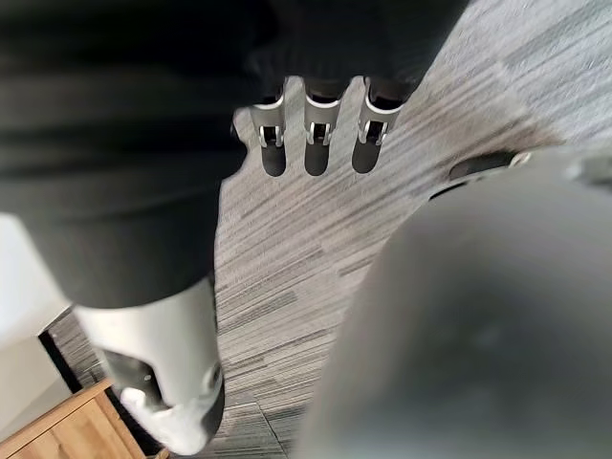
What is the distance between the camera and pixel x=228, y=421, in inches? 31.1 in
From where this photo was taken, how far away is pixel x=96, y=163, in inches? 1.6 in
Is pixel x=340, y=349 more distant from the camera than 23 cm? No
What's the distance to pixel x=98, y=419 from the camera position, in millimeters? 881 mm
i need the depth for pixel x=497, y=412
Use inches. 3.0 in
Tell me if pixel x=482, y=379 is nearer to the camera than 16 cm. Yes
